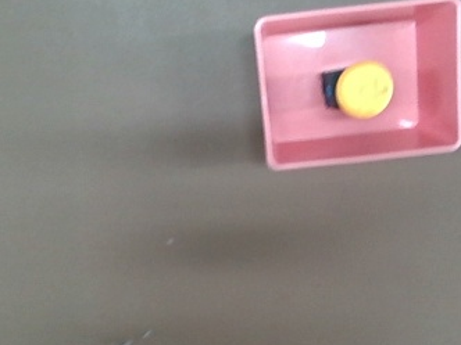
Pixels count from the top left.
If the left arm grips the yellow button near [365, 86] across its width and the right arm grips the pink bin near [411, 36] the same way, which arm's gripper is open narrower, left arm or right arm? Left arm
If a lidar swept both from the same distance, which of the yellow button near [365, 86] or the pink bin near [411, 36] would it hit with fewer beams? The yellow button
